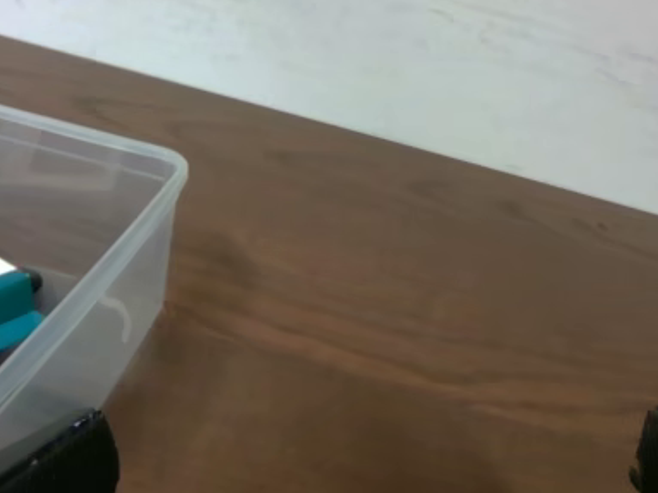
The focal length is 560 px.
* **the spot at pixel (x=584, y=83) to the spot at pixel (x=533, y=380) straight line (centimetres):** 33
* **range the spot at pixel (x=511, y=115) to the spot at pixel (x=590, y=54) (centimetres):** 9
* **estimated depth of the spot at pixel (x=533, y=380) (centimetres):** 35
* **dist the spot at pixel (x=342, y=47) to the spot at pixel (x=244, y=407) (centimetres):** 40
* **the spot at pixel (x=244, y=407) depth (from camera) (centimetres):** 30
